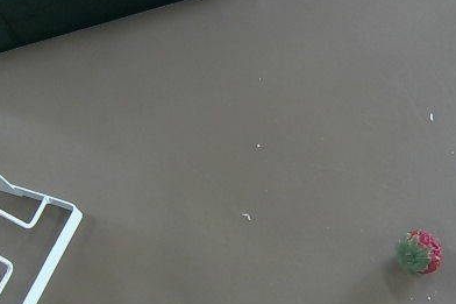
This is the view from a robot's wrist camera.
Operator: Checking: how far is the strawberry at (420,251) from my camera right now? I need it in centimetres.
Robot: 37.4
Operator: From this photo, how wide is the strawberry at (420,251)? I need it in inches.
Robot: 1.2
